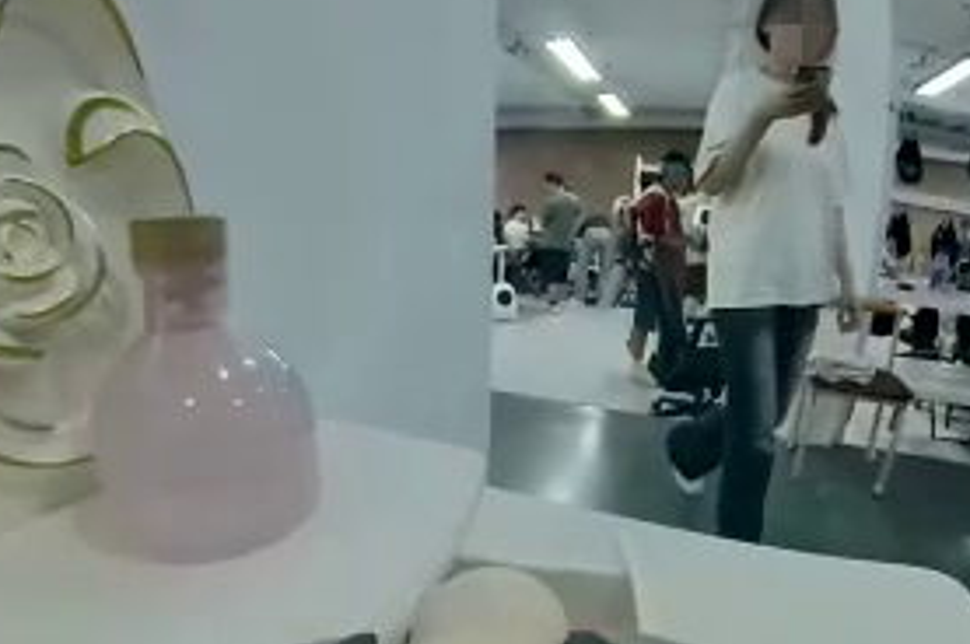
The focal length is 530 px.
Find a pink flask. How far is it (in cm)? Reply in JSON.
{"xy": [201, 439], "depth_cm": 15.2}
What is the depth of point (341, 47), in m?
0.323
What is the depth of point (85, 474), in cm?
17.0
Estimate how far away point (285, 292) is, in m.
0.314
